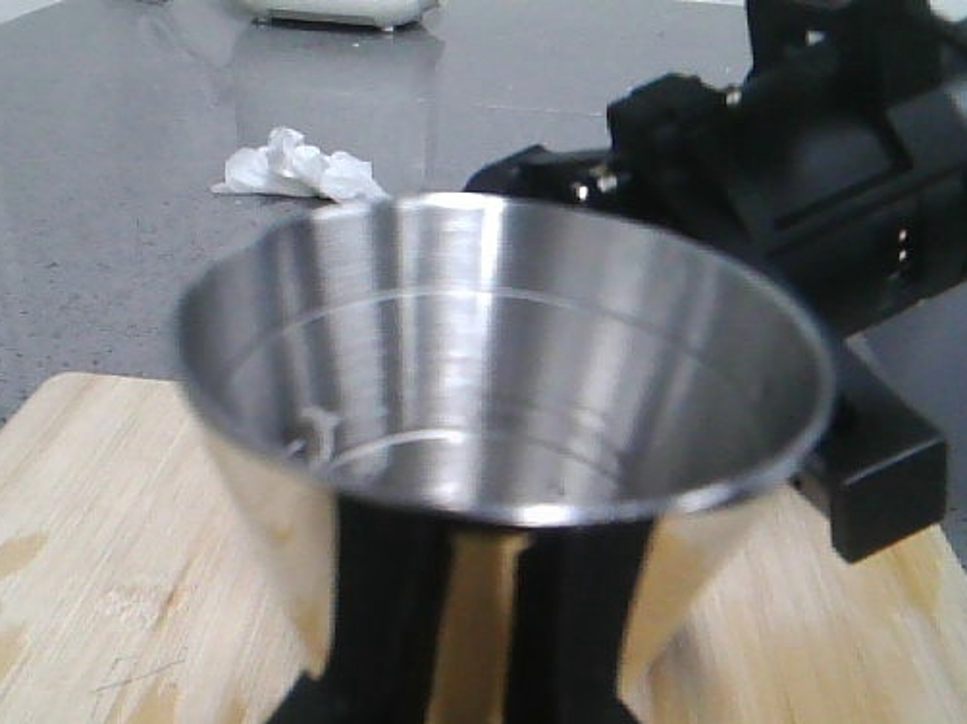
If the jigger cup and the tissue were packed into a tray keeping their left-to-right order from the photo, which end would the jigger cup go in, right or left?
right
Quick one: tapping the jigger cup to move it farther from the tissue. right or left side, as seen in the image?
left
